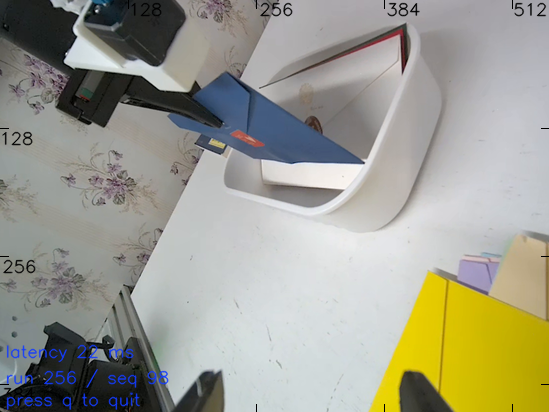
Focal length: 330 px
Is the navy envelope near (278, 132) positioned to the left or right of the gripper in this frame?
left

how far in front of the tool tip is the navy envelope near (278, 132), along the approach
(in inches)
8.0 inches

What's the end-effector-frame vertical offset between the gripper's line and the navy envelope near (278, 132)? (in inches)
up: 0.5 inches

